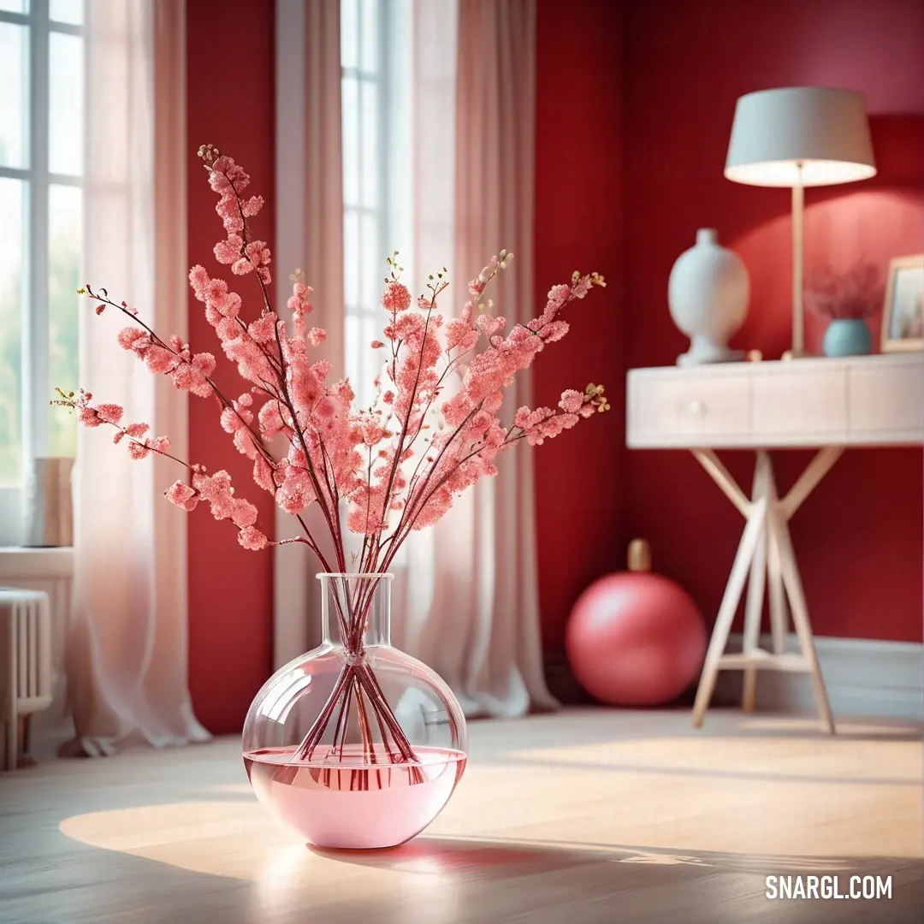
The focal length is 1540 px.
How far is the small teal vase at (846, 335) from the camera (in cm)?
445.7
